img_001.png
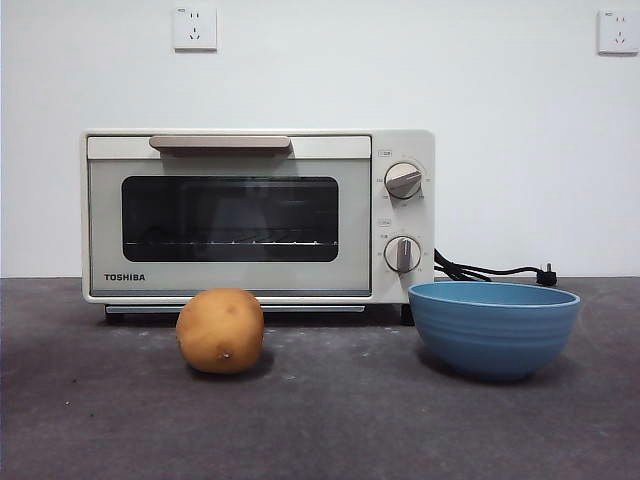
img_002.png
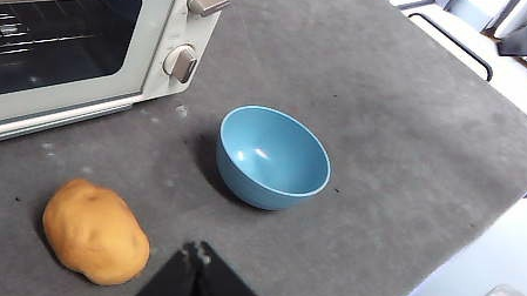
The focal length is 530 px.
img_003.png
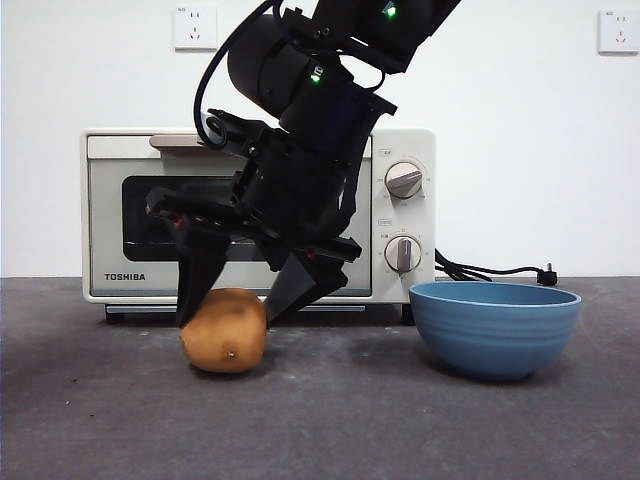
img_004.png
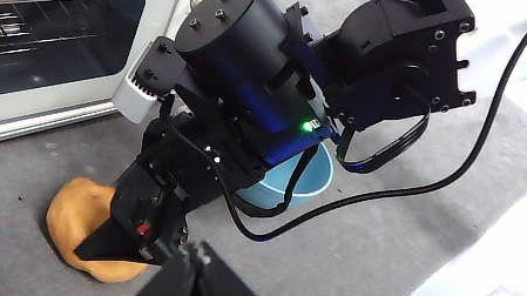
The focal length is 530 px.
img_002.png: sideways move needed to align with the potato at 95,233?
left by 7.5 cm
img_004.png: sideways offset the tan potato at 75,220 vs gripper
left by 9.1 cm
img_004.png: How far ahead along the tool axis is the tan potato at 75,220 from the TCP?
25.2 cm
